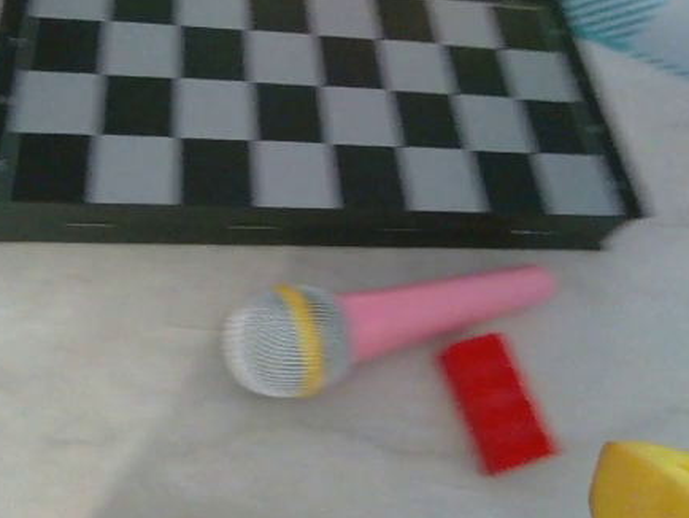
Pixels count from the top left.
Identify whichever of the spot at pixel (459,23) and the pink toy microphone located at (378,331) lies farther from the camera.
The spot at pixel (459,23) is more distant.

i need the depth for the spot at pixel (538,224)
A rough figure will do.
That's 350 mm.

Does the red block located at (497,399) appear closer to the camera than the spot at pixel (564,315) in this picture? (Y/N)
Y.

